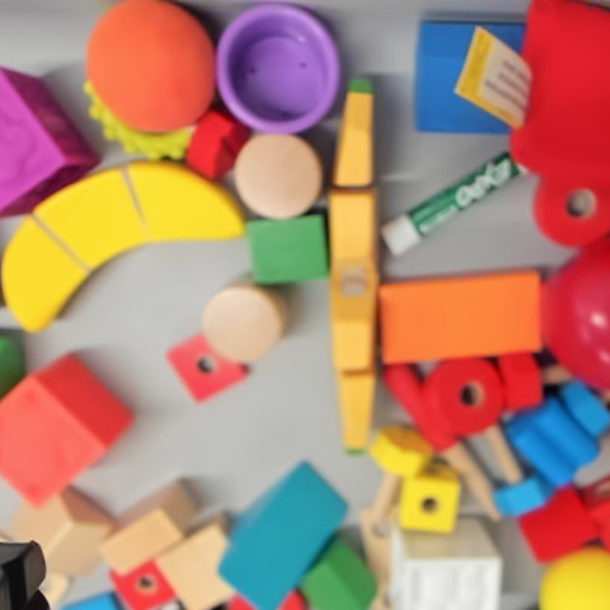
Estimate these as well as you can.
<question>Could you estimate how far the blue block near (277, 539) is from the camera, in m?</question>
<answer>0.451</answer>
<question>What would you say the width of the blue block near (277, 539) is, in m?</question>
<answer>0.050</answer>
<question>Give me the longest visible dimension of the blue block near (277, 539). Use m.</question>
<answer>0.085</answer>
